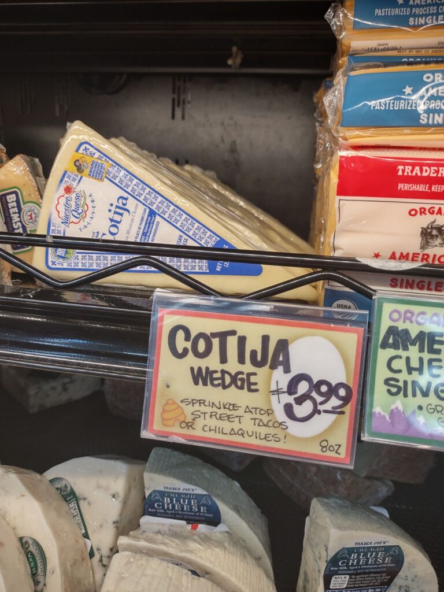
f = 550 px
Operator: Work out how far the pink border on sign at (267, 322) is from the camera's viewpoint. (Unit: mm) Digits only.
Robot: 327
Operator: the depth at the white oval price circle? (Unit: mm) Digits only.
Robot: 326
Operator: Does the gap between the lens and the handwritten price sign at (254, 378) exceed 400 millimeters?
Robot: Nope
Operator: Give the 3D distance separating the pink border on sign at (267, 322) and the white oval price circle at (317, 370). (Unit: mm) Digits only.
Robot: 41
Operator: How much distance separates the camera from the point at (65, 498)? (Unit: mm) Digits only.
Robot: 486
